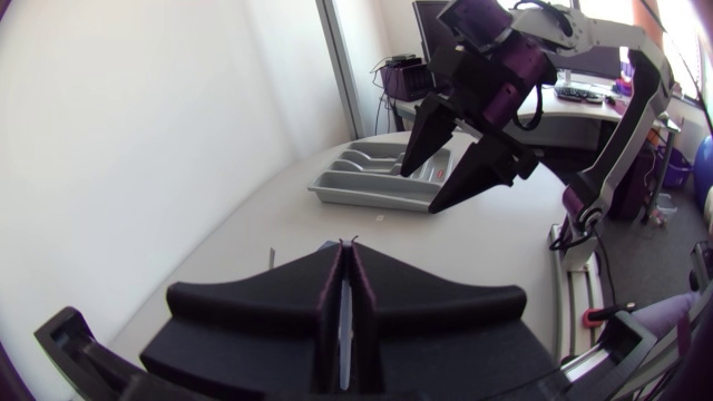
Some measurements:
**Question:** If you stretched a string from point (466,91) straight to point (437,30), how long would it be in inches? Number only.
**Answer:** 43.1

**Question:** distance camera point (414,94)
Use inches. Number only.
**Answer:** 51.8

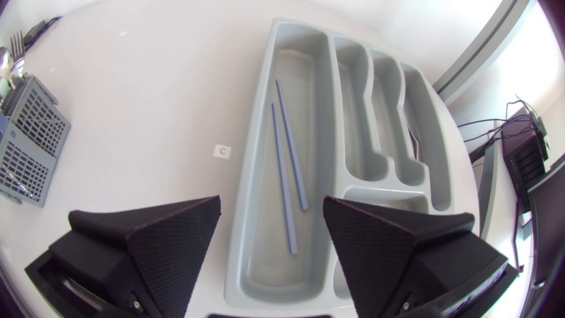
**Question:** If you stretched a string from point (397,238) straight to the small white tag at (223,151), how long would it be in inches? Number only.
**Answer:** 7.6

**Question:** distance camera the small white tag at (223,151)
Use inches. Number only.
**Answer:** 8.6

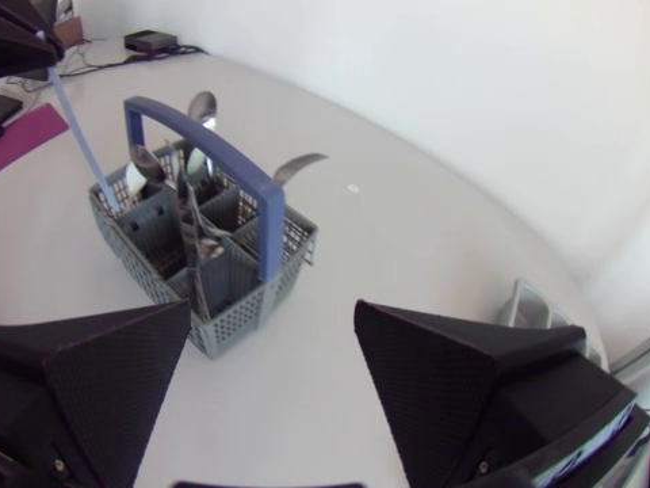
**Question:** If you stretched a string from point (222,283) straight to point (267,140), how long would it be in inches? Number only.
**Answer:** 14.7

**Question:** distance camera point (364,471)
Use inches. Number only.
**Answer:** 10.6

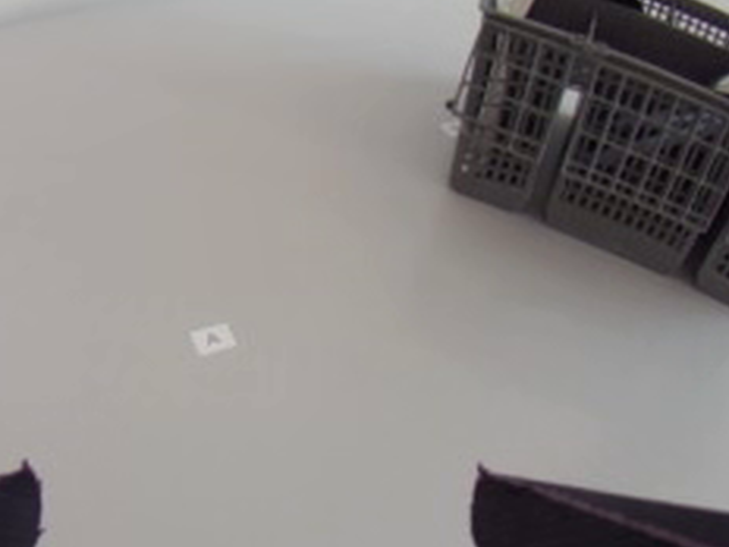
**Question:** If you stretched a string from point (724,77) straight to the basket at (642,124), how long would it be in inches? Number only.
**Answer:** 3.1

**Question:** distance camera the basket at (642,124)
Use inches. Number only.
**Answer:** 13.8

